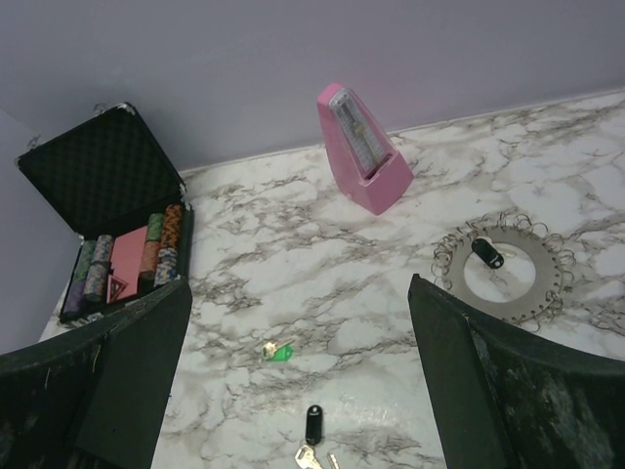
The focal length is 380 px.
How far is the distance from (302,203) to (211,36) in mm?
308

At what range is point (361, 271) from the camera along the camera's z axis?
57.9 cm

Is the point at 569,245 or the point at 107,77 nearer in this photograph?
the point at 569,245

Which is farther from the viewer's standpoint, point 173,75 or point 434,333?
point 173,75

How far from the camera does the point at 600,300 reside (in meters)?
0.43

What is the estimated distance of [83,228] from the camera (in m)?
0.87

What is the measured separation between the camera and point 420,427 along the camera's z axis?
442 millimetres

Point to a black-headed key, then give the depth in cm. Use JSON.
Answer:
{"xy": [485, 253], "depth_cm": 51.0}

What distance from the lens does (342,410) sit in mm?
487

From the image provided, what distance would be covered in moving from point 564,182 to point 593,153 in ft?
0.19

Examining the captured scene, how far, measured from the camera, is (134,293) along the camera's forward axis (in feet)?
2.37

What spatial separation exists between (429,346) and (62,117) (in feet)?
3.14

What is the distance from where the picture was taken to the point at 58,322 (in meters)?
0.82

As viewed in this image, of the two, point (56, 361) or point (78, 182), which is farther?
point (78, 182)

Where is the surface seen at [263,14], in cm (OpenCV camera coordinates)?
(-7.6, -32.5, 55.6)

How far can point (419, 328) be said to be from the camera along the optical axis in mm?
137

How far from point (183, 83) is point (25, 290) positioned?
574mm

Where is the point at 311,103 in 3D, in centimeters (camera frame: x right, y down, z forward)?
(-0.7, -23.9, 68.7)
